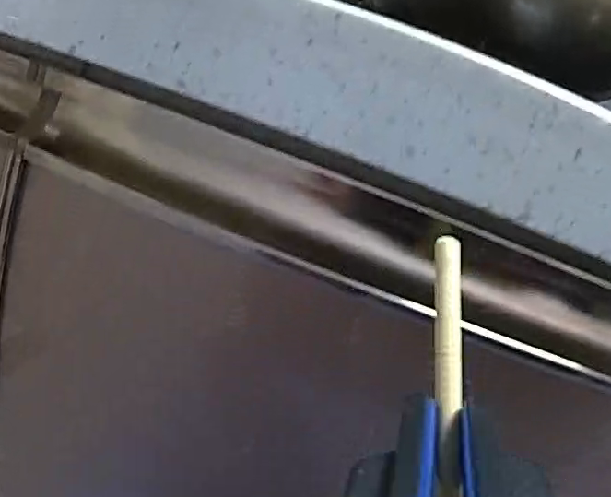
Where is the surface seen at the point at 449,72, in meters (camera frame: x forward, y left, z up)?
(0.157, -0.040, 0.052)

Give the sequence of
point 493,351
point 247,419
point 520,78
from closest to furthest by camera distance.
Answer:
point 520,78 < point 493,351 < point 247,419

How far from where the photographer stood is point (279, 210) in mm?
181

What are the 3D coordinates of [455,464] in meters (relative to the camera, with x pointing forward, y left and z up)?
(0.109, -0.030, -0.045)

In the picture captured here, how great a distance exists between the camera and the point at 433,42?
0.156 meters

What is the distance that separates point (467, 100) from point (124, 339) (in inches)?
5.71

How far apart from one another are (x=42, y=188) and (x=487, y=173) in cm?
16.2

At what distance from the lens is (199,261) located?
19.1cm

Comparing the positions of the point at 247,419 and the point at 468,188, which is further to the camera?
the point at 247,419

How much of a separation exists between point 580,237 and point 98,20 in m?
0.177

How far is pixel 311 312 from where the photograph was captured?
0.184 meters

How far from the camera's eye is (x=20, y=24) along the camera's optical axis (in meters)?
0.188

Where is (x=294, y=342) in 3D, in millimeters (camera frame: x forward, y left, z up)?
(187, 4, -31)

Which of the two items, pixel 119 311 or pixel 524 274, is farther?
pixel 119 311

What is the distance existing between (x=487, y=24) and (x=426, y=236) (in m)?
0.276

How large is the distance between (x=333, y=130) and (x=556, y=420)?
12.1 cm

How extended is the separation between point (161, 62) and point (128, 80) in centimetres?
1.5

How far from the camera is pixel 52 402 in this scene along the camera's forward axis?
0.216m

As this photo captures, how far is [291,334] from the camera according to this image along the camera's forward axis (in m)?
0.187

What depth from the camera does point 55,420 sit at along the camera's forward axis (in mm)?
217

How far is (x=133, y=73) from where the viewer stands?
0.180 metres

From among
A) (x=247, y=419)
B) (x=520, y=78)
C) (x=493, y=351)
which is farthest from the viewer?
(x=247, y=419)

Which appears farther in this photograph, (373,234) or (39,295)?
(39,295)
